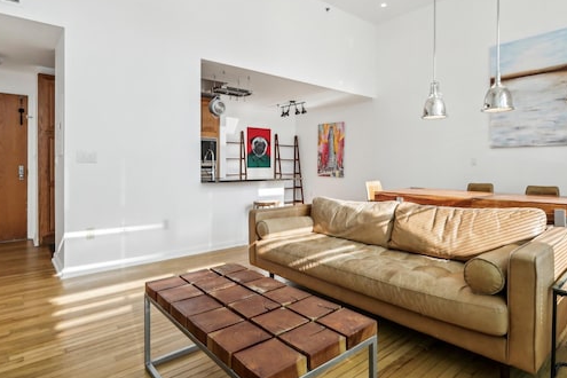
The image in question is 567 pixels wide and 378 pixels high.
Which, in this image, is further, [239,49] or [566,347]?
[239,49]

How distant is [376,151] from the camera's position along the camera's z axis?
6464 mm

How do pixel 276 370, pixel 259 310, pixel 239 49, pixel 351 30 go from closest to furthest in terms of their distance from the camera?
1. pixel 276 370
2. pixel 259 310
3. pixel 239 49
4. pixel 351 30

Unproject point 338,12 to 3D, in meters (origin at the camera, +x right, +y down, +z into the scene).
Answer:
(0.96, -3.06, 5.65)

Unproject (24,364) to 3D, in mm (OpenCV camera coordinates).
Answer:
(-1425, 966, 1983)

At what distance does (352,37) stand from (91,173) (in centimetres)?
475

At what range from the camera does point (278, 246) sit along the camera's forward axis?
9.48ft

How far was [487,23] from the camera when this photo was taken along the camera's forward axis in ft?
15.7

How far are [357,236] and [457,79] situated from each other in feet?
12.6

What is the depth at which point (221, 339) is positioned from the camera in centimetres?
130

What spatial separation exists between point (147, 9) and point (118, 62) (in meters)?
0.71

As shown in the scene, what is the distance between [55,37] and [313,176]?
5.55 meters

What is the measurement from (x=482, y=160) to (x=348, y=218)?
322 centimetres

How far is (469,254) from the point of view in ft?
7.15

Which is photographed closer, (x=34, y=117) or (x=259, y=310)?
(x=259, y=310)

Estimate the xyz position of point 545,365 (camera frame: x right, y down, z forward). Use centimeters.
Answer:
(144, 97, 183)

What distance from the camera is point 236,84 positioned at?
18.2 feet

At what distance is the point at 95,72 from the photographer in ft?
11.4

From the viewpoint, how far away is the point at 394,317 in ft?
6.69

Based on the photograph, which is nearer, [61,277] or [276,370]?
[276,370]

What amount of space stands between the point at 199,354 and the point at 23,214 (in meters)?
4.57

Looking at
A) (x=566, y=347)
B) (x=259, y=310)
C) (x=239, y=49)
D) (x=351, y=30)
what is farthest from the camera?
(x=351, y=30)

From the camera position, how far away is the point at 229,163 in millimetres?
7471
